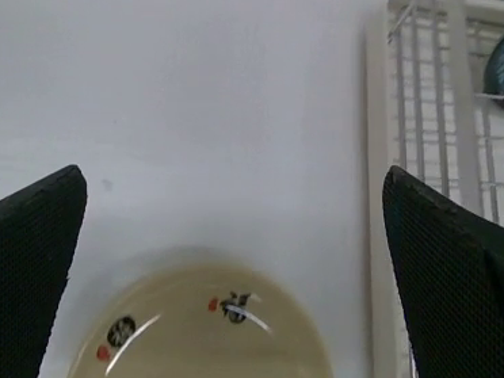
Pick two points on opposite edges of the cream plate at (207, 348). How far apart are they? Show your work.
True size ~ 14.1 cm
Edge pixels: (81, 348), (324, 348)
Size in pixels = 324 - 81 = 243 px
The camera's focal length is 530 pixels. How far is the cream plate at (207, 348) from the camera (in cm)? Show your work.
Distance = focal length * true size / size in pixels = 530 * 14.1 / 243 = 30.8 cm
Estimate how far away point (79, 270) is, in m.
0.304
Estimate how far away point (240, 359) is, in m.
0.312
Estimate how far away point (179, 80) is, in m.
0.353
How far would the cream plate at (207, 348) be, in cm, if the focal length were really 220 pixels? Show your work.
Distance = focal length * true size / size in pixels = 220 * 14.1 / 243 = 12.8 cm
